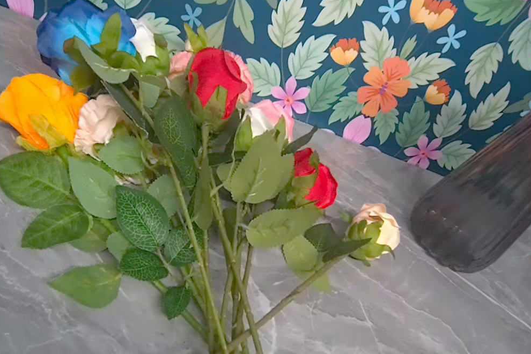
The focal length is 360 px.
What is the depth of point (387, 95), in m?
0.54
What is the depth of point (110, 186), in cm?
28.3
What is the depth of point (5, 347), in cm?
20.6
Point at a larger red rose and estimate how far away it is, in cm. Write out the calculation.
Location: (216, 69)
Edge pixels: (192, 63), (239, 96)
Apparent size = sqrt((239 - 192)^2 + (96 - 63)^2) = 57 px
Actual size: about 4.8 cm
Distance from the camera = focal length * actual size / apparent size = 360 * 4.8 / 57 = 30.3 cm
